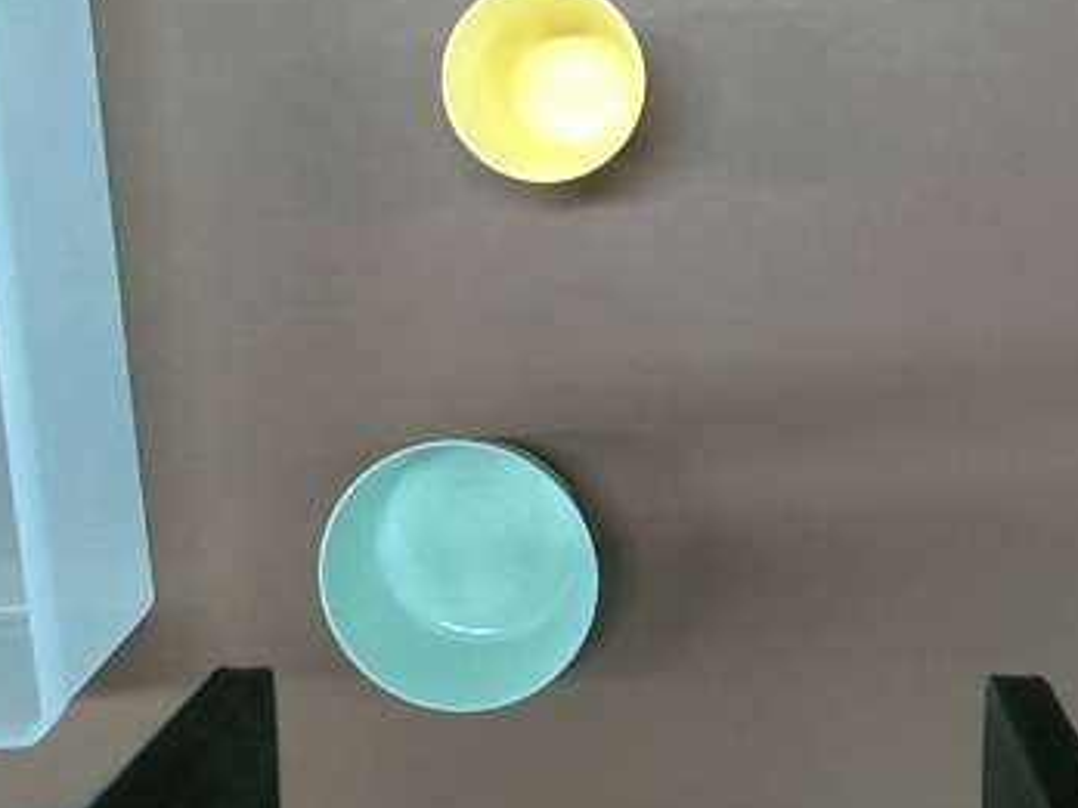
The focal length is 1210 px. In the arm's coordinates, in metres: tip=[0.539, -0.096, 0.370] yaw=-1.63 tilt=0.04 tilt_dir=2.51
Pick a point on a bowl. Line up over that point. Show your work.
Bowl: at (460, 568)
Where the gripper would land: (711, 270)
Gap right in the image ≈ -0.120 m
Gap up in the image ≈ -0.139 m
Image right, in the arm's axes = (cos(yaw), sin(yaw)) = (cos(-1.63), sin(-1.63)) = (-0.059, -0.998)
Image up, in the arm's axes = (-sin(yaw), cos(yaw)) = (0.998, -0.059)
Move = gap right × image right + gap up × image up = -0.120 × (-0.059, -0.998) + (-0.139) × (0.998, -0.059) = (-0.132, 0.128) m
Goal = tip + move = (0.539, -0.096) + (-0.132, 0.128) = (0.407, 0.032) m
Length of the move = √((-0.132)² + 0.128²) = 0.184 m
Lined up before the move (within 0.02 m)? 0.184 ≥ 0.02, so no
